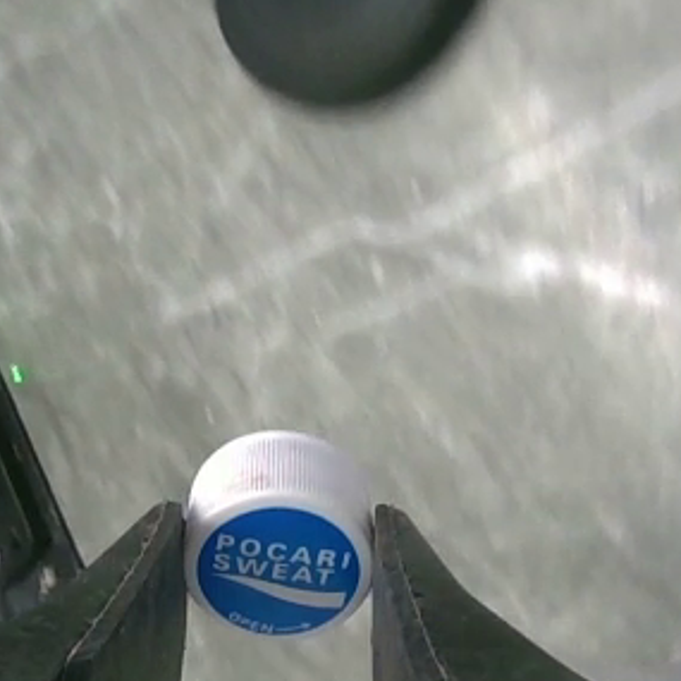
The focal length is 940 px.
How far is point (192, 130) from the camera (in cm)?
36.0
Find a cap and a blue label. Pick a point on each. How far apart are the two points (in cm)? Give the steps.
Cap: at (278, 512), depth ≈ 13.2 cm
Blue label: at (278, 567), depth ≈ 13.5 cm
Offset across the image ≈ 0.8 cm
Depth offset = 13.5 - 13.2 = 0.3 cm
Distance = √(offset across the image² + depth offset²) = √(0.8² + 0.3²) = 0.9 cm
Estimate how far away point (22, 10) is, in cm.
42.6
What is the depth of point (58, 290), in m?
0.43
